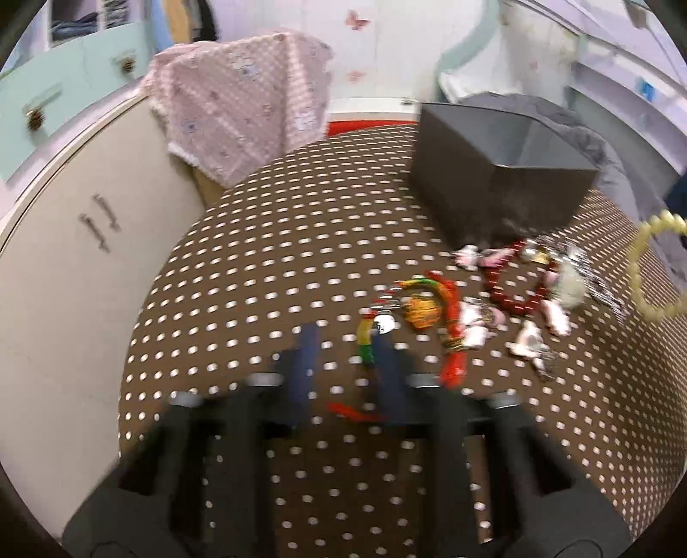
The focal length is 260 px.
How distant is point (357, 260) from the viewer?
158 mm

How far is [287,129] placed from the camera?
2.356 ft

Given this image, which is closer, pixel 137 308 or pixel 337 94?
pixel 137 308

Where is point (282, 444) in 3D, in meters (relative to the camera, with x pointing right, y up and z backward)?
(-0.027, -0.077, -0.094)

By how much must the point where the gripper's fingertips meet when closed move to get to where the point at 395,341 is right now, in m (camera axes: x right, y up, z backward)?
(0.025, -0.003, 0.004)

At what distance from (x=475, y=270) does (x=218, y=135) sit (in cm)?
88.8

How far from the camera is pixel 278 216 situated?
0.183 metres

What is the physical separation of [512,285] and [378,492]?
0.462 feet

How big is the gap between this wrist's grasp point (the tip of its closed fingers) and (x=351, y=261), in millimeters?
48

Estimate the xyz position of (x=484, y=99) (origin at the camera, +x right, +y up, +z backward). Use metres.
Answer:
(0.735, 0.879, -1.057)

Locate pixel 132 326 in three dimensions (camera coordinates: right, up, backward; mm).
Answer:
(-547, -156, -506)

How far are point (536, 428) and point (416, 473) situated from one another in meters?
0.059

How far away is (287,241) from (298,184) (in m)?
0.065

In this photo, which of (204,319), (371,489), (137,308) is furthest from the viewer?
(137,308)

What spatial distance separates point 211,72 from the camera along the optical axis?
0.573 m

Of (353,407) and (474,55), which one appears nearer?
(353,407)

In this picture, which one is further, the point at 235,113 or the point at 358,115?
the point at 358,115

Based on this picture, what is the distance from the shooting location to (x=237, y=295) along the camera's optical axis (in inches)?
5.59

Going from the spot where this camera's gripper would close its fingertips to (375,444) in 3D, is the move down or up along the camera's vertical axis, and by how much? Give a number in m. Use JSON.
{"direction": "down", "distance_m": 0.042}

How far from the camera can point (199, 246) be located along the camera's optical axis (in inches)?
6.53

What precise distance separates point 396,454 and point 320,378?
0.050 m

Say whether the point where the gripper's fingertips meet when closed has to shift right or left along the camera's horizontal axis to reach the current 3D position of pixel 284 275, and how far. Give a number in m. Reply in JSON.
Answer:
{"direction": "left", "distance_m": 0.035}

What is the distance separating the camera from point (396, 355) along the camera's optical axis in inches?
3.65

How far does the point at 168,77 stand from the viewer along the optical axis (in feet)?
1.740

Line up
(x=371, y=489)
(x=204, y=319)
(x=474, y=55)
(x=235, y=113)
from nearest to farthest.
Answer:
(x=371, y=489), (x=204, y=319), (x=235, y=113), (x=474, y=55)

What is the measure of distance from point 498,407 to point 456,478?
3.2 cm

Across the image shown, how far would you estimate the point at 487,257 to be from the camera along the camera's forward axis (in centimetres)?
15.2
